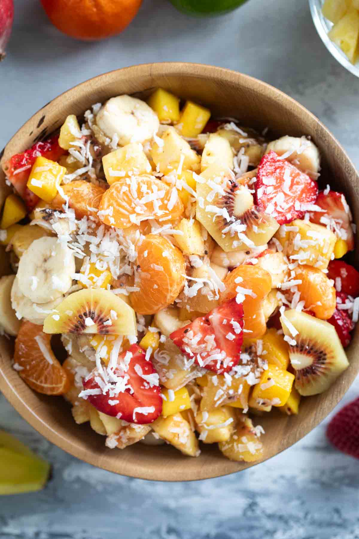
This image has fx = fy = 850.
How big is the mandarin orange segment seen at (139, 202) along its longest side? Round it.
4 cm

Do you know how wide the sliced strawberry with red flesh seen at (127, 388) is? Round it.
4 cm

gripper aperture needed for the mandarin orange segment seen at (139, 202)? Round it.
2 cm

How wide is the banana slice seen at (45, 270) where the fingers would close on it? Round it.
3 cm

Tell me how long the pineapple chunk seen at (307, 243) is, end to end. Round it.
3 cm

